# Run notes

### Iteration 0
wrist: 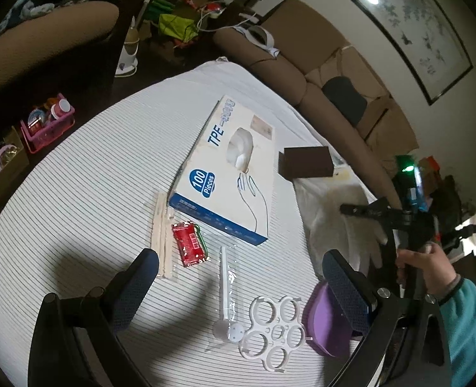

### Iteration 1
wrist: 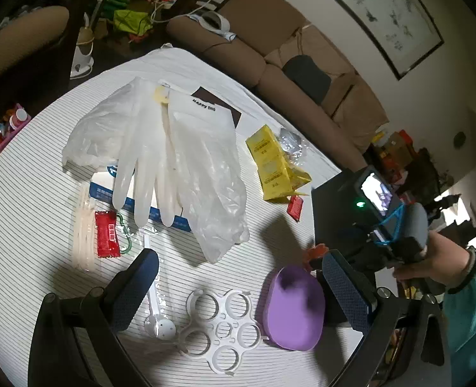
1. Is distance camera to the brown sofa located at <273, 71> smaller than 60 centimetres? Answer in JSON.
{"answer": false}
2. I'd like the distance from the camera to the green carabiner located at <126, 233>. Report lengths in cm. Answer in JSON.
{"answer_cm": 18}
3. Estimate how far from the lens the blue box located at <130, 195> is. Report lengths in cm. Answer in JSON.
{"answer_cm": 17}
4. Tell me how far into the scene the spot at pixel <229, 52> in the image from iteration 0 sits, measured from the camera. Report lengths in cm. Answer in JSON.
{"answer_cm": 84}
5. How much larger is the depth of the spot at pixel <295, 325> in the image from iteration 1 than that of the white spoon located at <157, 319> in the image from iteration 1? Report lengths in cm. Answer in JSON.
{"answer_cm": 10}
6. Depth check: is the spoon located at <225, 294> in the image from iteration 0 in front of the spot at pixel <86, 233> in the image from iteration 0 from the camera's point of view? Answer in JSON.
{"answer": false}
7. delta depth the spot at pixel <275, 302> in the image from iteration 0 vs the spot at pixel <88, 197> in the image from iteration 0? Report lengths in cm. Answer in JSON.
{"answer_cm": 6}
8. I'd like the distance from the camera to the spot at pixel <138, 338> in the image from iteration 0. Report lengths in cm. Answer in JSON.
{"answer_cm": 13}
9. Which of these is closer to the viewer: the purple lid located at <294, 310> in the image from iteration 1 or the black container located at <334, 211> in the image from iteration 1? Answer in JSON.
{"answer": "purple lid"}
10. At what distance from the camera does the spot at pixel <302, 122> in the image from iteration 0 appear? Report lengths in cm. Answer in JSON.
{"answer_cm": 55}
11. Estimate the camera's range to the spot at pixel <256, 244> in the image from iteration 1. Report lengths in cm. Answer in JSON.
{"answer_cm": 28}
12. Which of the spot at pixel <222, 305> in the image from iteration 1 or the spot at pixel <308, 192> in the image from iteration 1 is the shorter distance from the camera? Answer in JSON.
{"answer": "spot at pixel <222, 305> in the image from iteration 1"}
